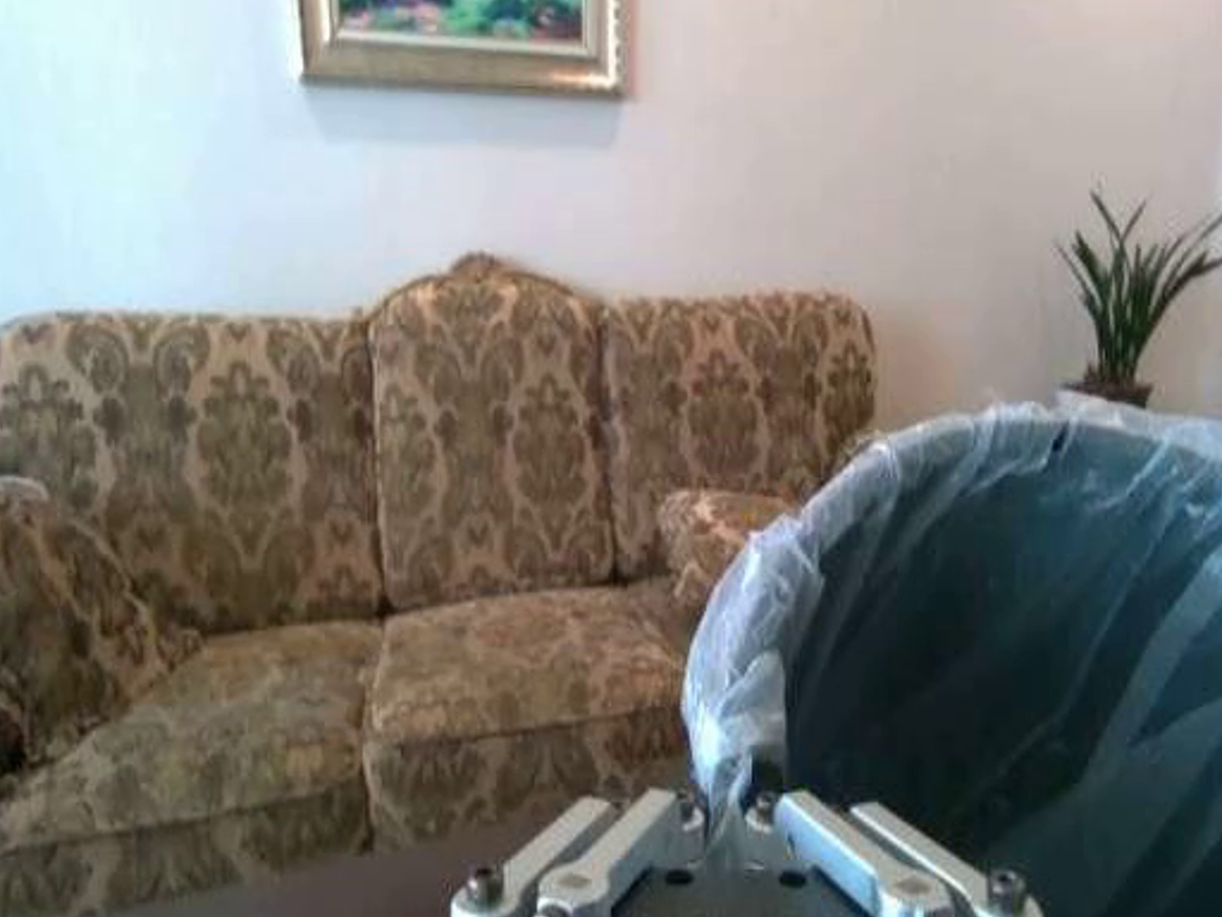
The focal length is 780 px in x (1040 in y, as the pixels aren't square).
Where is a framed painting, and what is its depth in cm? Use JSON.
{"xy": [459, 15], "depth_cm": 196.2}
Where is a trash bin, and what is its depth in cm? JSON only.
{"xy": [1115, 653], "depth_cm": 27.5}
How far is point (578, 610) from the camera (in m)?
1.650
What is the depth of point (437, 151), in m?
2.002
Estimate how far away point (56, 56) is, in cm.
174.4
